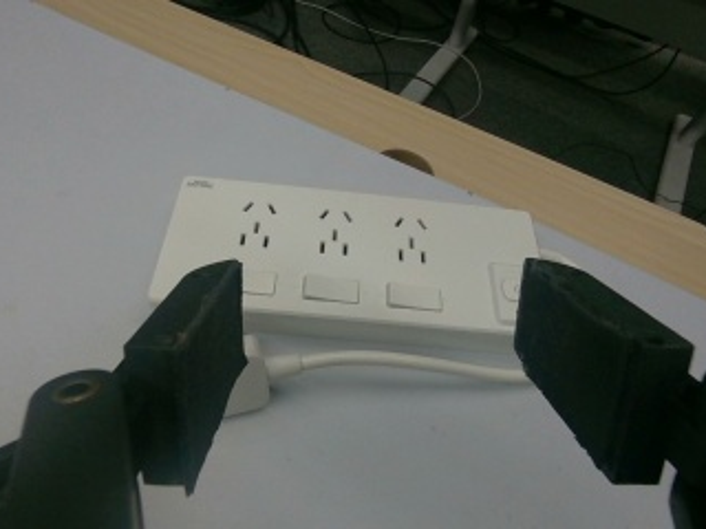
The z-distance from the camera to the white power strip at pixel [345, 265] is 26.1cm.
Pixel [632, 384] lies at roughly 7.0cm from the camera.
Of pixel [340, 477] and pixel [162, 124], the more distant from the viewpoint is pixel [162, 124].
